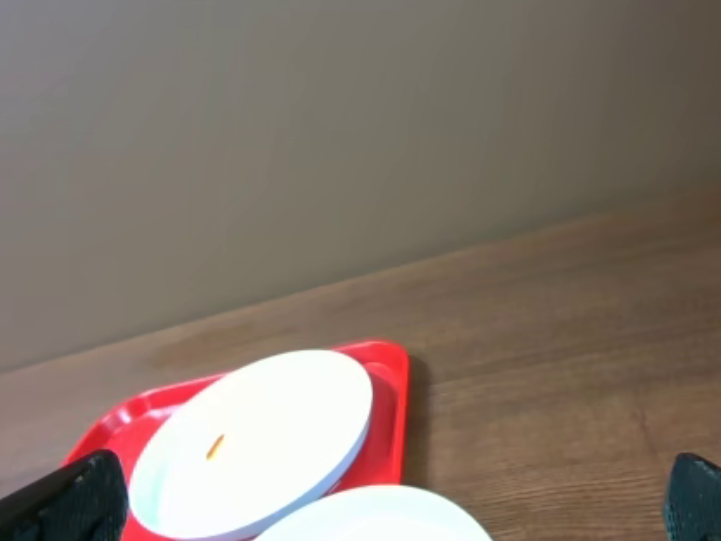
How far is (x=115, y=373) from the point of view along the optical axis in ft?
2.145

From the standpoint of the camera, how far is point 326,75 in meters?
0.579

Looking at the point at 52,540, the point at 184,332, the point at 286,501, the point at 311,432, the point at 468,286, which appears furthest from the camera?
the point at 184,332

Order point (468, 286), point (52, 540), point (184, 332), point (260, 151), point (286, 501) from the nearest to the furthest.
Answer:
point (52, 540) → point (286, 501) → point (468, 286) → point (260, 151) → point (184, 332)

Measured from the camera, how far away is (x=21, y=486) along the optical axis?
1.651ft

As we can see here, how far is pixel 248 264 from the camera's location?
0.684 meters

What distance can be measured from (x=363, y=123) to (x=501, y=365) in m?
0.307

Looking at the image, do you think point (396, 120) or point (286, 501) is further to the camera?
point (396, 120)

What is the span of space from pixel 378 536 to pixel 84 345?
0.596 metres

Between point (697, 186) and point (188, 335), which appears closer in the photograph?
point (697, 186)

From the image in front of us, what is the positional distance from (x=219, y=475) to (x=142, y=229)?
36.4cm

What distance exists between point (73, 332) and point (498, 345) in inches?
22.62

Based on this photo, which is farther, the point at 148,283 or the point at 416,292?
the point at 148,283

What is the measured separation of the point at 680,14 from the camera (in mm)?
518

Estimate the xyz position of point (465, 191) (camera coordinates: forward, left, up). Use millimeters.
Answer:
(618, -117, 87)

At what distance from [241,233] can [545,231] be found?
0.344m

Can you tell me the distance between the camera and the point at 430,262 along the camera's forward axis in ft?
2.056

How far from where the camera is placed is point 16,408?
26.06 inches

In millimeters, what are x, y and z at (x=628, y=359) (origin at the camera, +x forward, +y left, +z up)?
(371, -183, -61)

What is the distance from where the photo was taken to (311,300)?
0.645m

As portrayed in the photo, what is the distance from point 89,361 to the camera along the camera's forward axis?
71.5 cm

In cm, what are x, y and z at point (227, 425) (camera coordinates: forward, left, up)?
(45.6, 10.5, -12.4)

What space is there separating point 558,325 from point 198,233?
427 millimetres
